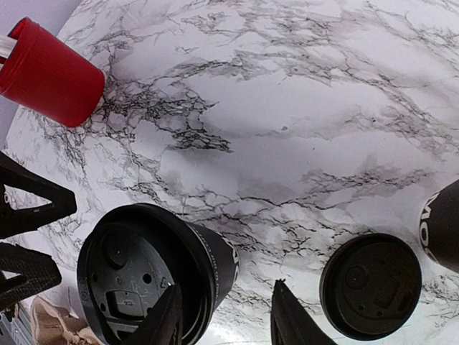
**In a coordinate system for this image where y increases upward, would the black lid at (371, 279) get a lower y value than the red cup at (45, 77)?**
Yes.

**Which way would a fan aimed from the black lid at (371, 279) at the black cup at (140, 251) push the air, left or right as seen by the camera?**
Left.

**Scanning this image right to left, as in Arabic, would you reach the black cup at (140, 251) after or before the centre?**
After.

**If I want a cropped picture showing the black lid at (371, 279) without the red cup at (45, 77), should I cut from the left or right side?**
Left.

